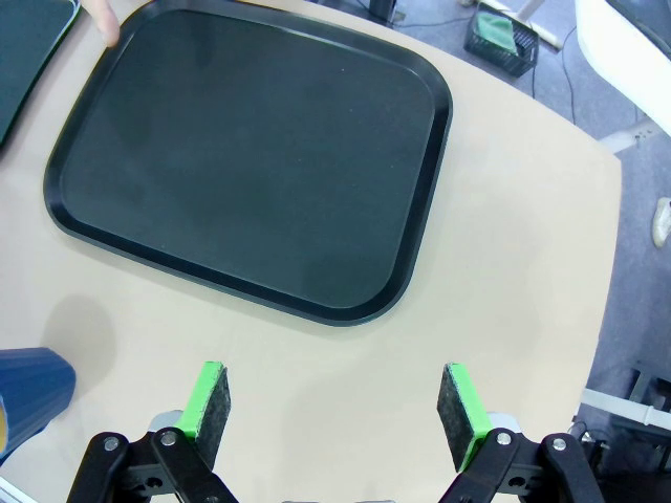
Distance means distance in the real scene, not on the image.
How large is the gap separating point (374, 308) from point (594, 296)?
26.1cm

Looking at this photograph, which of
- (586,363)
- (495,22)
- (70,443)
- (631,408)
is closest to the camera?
(70,443)

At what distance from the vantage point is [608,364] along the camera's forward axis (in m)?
1.32

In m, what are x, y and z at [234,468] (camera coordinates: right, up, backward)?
(-0.089, -0.182, -0.288)

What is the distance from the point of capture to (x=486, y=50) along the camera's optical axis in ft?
4.33

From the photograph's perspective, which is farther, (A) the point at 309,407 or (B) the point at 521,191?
(B) the point at 521,191

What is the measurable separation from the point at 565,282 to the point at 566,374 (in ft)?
0.33

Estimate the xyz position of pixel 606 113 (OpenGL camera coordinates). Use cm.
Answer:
(137.4, 74.7, -147.1)

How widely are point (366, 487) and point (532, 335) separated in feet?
0.71

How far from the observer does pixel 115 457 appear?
0.08 m

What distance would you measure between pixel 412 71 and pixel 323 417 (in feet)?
1.09

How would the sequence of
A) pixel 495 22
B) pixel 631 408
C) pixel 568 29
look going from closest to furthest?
pixel 631 408 < pixel 495 22 < pixel 568 29

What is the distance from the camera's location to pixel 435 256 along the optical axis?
1.071ft

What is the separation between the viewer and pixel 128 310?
11.30 inches

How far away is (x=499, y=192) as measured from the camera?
13.43 inches

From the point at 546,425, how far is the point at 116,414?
42.3cm

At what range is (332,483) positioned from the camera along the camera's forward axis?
29.8 cm

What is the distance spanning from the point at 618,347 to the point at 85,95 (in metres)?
1.92

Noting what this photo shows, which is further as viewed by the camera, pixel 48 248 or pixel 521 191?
pixel 521 191

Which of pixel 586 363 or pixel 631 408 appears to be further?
pixel 631 408

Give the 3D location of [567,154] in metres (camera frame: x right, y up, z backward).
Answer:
(0.260, 0.119, -0.359)

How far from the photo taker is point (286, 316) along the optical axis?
30.5cm

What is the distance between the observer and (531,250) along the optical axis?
34.1 centimetres
